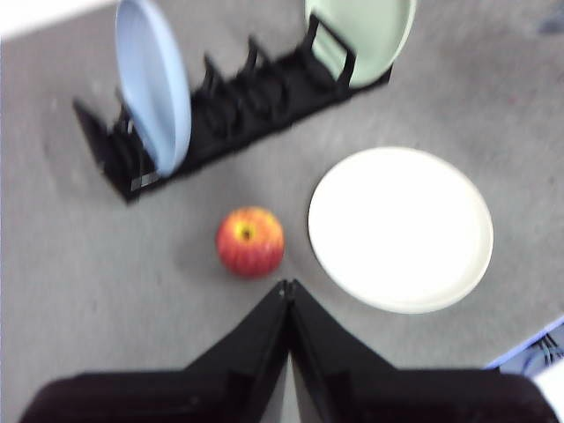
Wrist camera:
Suppose you set the apple and the yellow plate at (401, 227) one over the other. Which one could fully conceal the other beneath it, the yellow plate at (401, 227) or the apple?
Answer: The yellow plate
Which of the yellow plate at (401, 227) or the apple would be the wrong answer to 'which is bigger in real life?'
Answer: The apple
